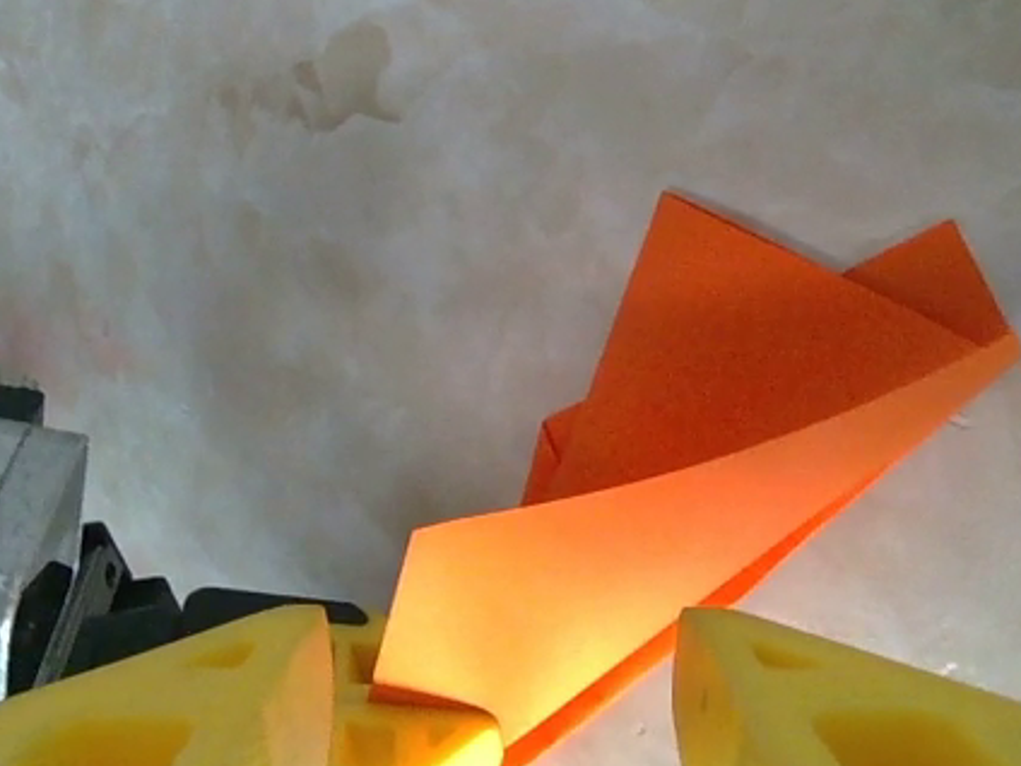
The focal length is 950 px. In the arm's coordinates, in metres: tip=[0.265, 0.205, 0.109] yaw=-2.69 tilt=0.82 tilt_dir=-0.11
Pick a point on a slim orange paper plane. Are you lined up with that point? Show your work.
Slim orange paper plane: at (764, 376)
Where the gripper would land, going straight down: (844, 492)
Gap right in the picture: about -0.021 m
Gap up in the picture: about 0.016 m
Picture right, in the arm's axes = (cos(yaw), sin(yaw)) = (cos(-2.69), sin(-2.69)) = (-0.900, -0.436)
Picture up, in the arm's axes = (-sin(yaw), cos(yaw)) = (0.436, -0.900)
Move = gap right * picture right + gap up * picture up = -0.021 * (-0.900, -0.436) + 0.016 * (0.436, -0.900) = (0.026, -0.005) m
Target = tip + move = (0.265, 0.205) + (0.026, -0.005) = (0.291, 0.200) m
Length of the move = sqrt(0.026^2 + (-0.005)^2) = 0.026 m
Lined up (within 0.02 m)? 0.026 >= 0.02, so no
